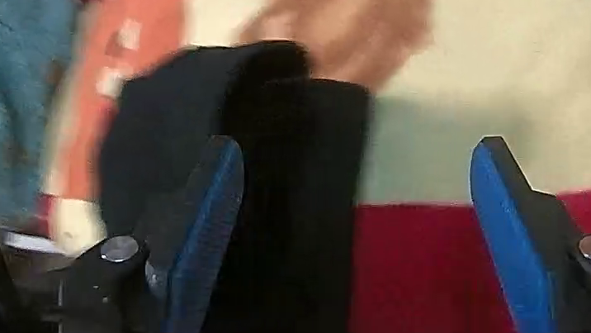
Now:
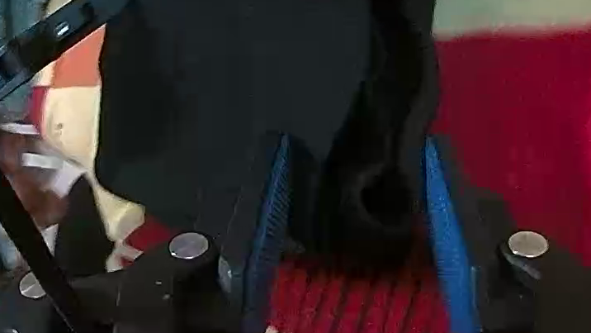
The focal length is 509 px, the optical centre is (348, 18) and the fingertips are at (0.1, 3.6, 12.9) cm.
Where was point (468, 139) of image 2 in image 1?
[389, 302]
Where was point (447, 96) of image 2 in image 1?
[368, 262]
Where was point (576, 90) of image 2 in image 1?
[485, 258]
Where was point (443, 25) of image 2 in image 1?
[364, 199]
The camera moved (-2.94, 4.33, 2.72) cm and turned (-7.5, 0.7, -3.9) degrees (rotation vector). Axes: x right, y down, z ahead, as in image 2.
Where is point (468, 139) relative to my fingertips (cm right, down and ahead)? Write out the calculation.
Same point in image 1: (389, 302)
Lens distortion: large, but it has little effect on this depth
Corrected for the turn = (389, 302) rotated by (7.5, -0.7, 3.9) degrees = (364, 222)
Shift in x = 364 - 468 = -104 px
Pixels from centre = 364 - 348 = 16 px
Depth = (focal length · move right - pixels from centre · move ahead) / shift = (509 · (-2.94) - 16 · 2.72) / (-104) = (-1496.46 - 43.52) / (-104) = -1539.98 / (-104) = 14.8 cm
Right of the camera ≈ 3.6 cm
Down from the camera ≈ 3.7 cm
From the fingertips = (right, down, depth) - fingertips = (3.6, 3.7, 14.8) - (0.1, 3.6, 12.9) = (3.5, 0.1, 1.9) cm
Would closing now pinch that exact spot? no
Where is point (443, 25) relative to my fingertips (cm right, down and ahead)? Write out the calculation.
Same point in image 1: (364, 199)
Lens distortion: too large to triangulate
Depth ≈ 17.7 cm
Right of the camera = (x - centre x) · depth / focal length = (443 - 348) · 17.7 / 509 = 3.3 cm
Down from the camera = (y - centre y) · depth / focal length = (25 - 18) · 17.7 / 509 = 0.2 cm
From the fingertips = (right, down, depth) - fingertips = (3.3, 0.2, 17.7) - (0.1, 3.6, 12.9) = (3.2, -3.4, 4.8) cm
Would closing now pinch that exact spot? no
